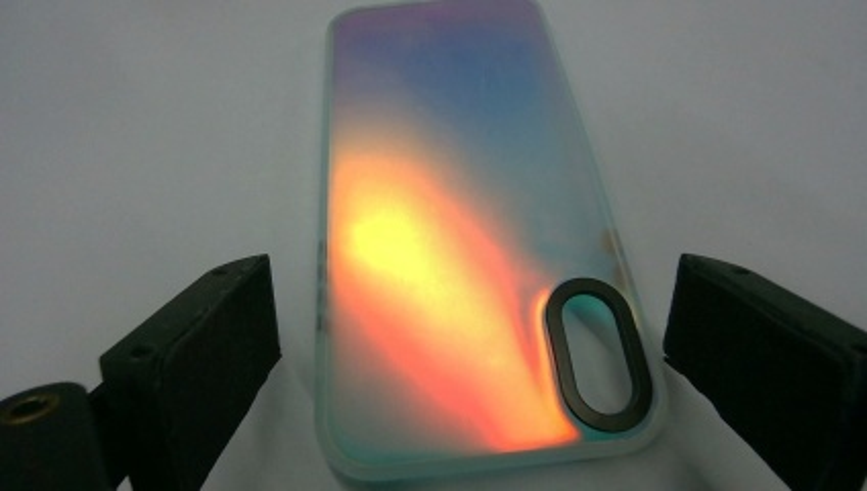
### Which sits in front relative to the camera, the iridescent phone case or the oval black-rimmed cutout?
Pretty sure it's the oval black-rimmed cutout.

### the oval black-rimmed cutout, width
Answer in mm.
Close to 20 mm.

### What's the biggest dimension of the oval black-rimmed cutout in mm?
It comes to about 36 mm.

